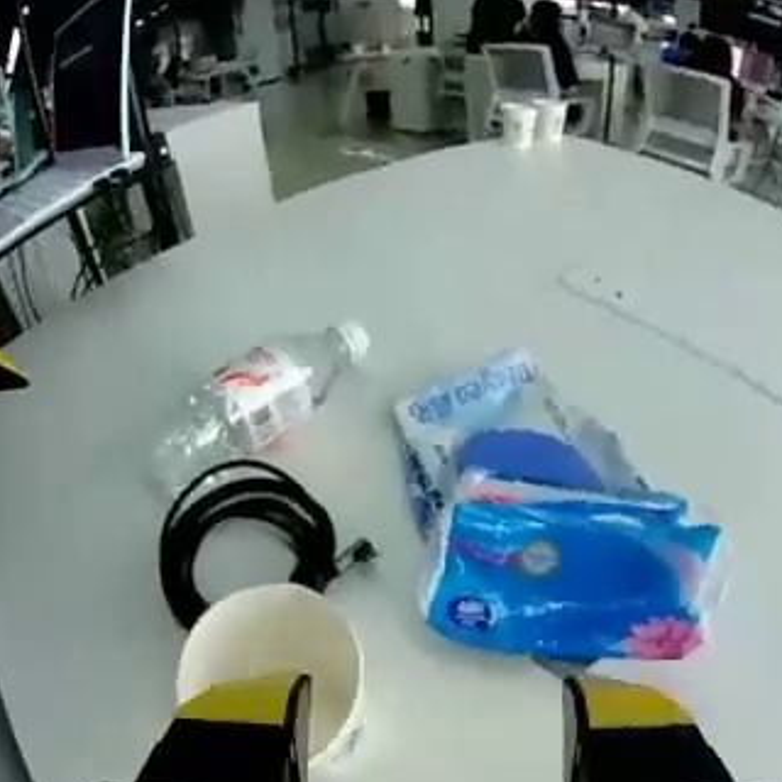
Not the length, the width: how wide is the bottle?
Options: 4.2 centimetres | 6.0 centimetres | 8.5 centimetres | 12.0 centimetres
6.0 centimetres
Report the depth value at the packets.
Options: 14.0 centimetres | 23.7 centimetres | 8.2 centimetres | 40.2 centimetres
23.7 centimetres
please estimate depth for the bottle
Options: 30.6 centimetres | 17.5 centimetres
30.6 centimetres
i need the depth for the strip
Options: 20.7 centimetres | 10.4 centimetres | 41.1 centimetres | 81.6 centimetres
41.1 centimetres
